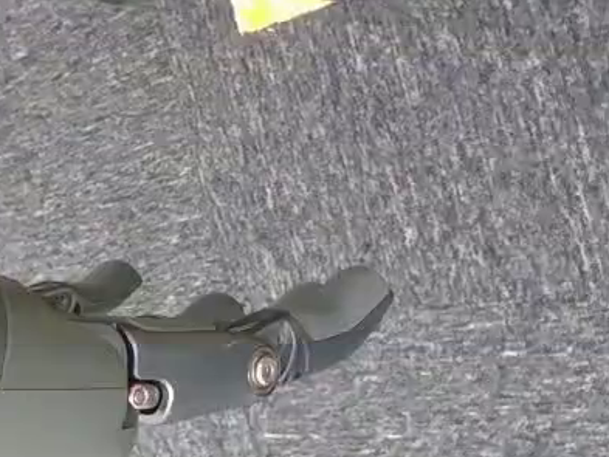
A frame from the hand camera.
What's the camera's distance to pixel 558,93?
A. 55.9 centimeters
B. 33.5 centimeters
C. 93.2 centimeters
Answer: A
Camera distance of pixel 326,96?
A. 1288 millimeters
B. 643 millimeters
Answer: B
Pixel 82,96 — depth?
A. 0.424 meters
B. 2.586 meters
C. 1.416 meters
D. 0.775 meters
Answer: D
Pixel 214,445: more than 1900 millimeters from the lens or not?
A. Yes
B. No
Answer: B
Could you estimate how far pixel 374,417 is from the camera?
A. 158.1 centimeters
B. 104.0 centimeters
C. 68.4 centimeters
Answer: C
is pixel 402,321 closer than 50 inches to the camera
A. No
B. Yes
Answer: B
